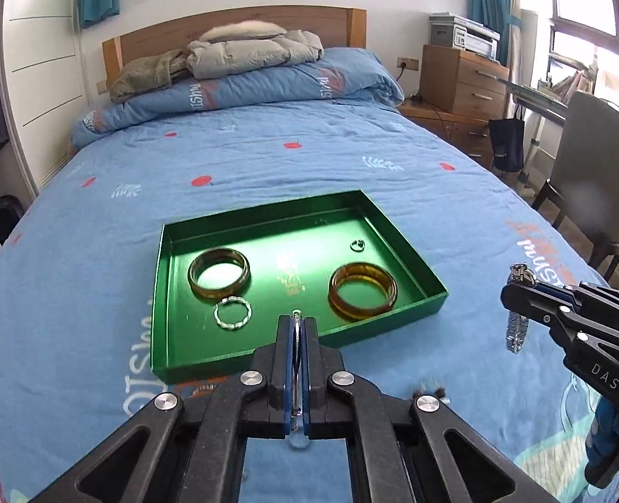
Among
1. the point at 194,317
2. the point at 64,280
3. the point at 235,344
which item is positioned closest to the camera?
the point at 235,344

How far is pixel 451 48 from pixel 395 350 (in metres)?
1.769

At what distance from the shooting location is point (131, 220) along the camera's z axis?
40.8 centimetres

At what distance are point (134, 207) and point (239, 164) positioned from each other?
24.3 cm

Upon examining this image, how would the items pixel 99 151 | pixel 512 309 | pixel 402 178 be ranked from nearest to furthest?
1. pixel 512 309
2. pixel 402 178
3. pixel 99 151

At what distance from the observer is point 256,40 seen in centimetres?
92.9

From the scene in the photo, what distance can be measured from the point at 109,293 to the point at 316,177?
407 millimetres

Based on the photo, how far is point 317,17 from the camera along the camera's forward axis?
1147 mm

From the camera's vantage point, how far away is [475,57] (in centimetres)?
110.4

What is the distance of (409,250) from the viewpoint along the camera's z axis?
0.324 metres

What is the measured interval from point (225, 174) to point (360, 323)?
41.8 centimetres

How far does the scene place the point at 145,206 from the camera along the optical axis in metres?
0.440

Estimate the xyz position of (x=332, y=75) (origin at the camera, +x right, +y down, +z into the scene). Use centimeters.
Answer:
(11.0, -77.1, 102.5)

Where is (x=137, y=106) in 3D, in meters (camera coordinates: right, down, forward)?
(-0.719, -0.620, 0.876)

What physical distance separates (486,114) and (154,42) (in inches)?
82.46

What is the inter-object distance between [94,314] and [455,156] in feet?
2.902

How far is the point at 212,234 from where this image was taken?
37.7 cm

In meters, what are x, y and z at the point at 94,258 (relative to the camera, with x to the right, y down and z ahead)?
(-0.341, 0.011, 0.338)

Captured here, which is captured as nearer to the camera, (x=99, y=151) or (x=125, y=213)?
(x=125, y=213)

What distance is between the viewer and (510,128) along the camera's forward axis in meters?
1.204

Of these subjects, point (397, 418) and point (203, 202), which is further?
point (203, 202)

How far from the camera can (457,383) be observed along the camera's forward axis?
0.723 feet

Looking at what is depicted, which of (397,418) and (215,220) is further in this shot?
(215,220)
